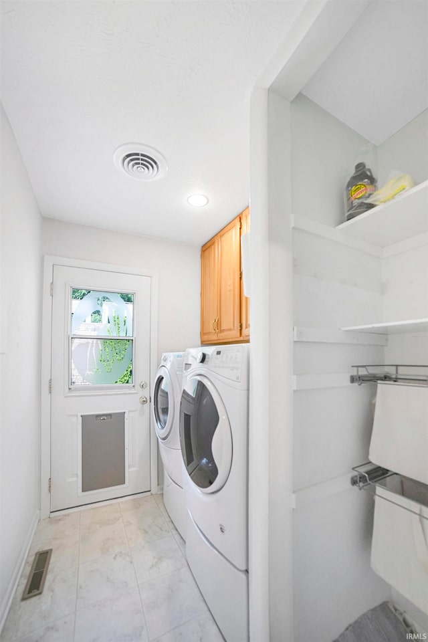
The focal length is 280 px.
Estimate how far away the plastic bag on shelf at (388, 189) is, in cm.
101.0
